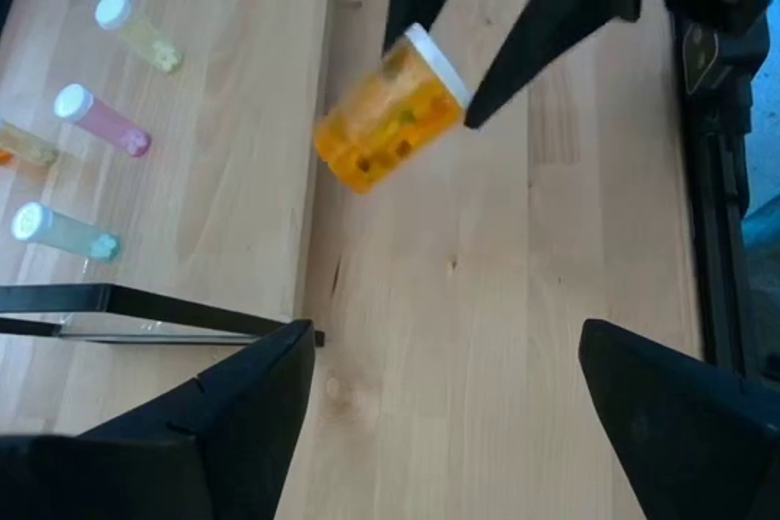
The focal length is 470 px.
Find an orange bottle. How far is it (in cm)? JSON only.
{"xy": [405, 106], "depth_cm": 19.4}
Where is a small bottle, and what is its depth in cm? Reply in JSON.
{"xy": [81, 109], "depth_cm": 31.9}
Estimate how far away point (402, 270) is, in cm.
33.2
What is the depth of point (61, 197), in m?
0.455
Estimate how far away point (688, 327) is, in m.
0.273
